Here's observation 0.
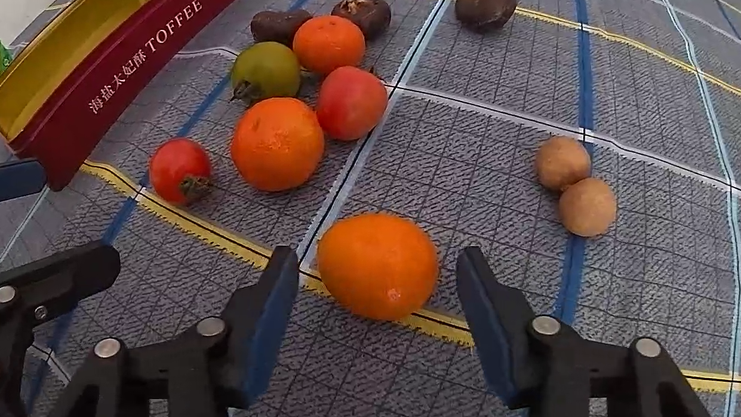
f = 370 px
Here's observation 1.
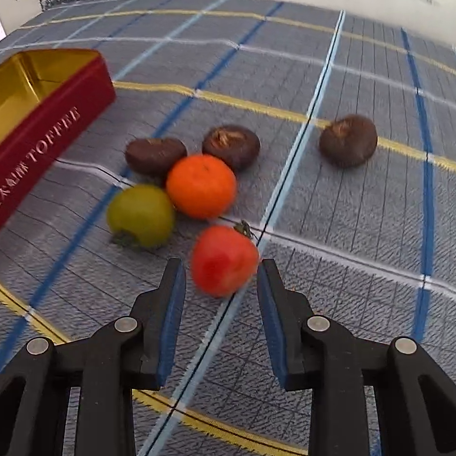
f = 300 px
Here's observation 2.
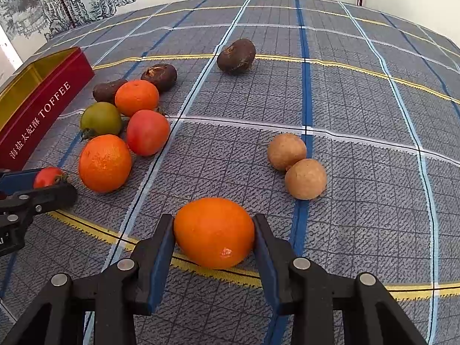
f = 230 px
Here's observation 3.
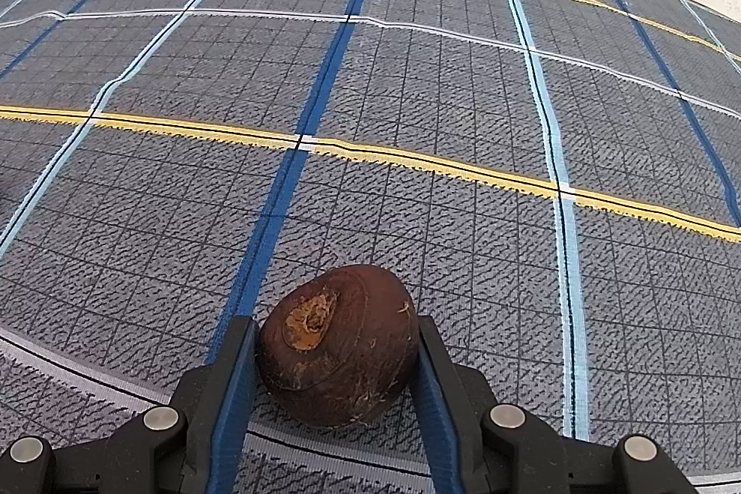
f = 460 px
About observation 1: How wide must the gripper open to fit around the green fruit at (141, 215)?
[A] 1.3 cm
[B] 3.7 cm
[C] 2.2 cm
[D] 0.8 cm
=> B
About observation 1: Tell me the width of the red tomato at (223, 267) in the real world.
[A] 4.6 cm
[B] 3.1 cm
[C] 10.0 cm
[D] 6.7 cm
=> B
